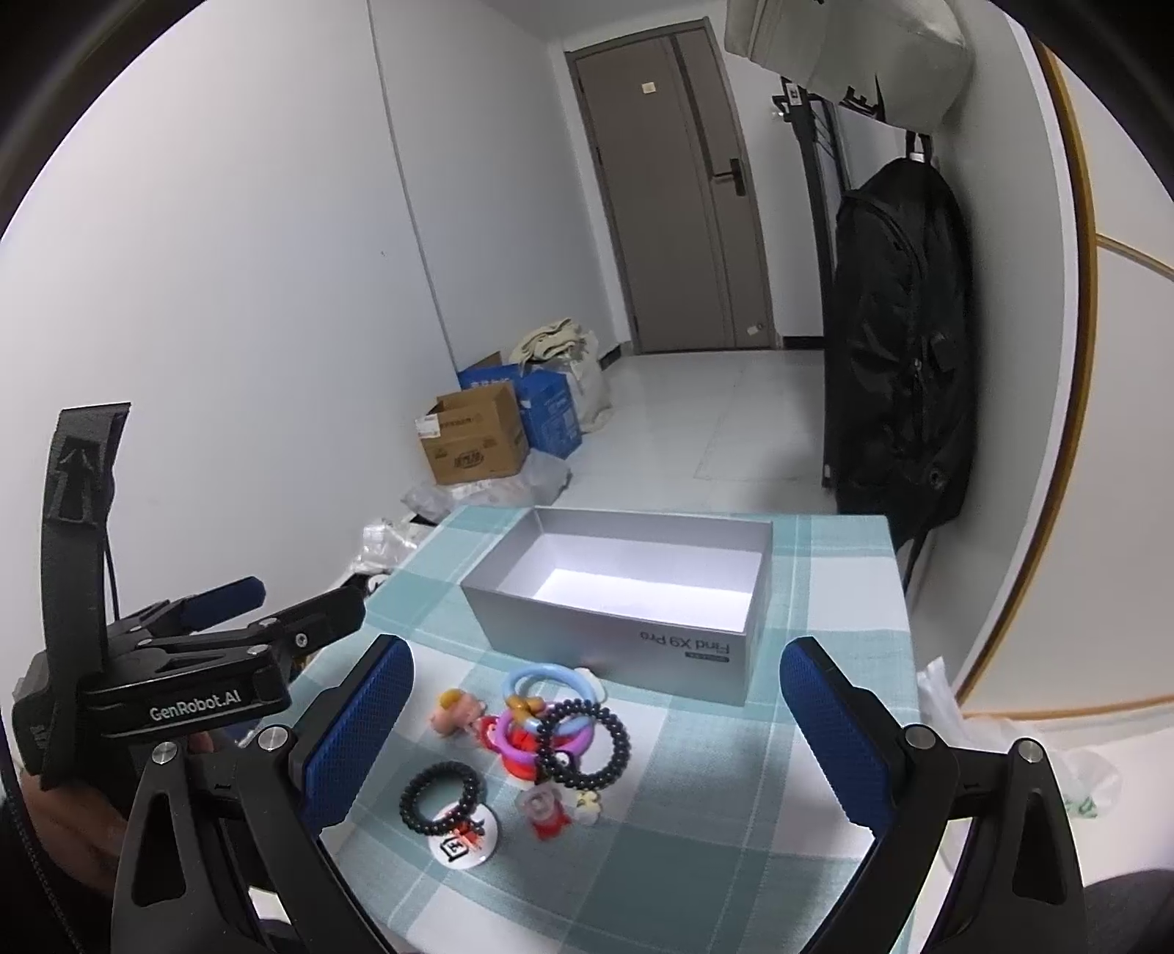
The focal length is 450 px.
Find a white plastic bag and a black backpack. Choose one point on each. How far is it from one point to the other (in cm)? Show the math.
White plastic bag: at (544, 475), depth: about 130.5 cm
Black backpack: at (902, 312), depth: about 32.5 cm
Gap across the image: about 45.2 cm
Depth gap = 130.5 - 32.5 = 98.0 cm
Distance = sqrt(gap across the image^2 + depth gap^2) = sqrt(45.2^2 + 98.0^2) = 107.9 cm
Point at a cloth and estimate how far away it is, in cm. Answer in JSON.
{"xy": [723, 842], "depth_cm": 16.5}
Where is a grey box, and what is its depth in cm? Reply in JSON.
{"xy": [654, 601], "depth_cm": 32.1}
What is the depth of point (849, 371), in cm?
42.7
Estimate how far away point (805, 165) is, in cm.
66.8
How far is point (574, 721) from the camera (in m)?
0.23
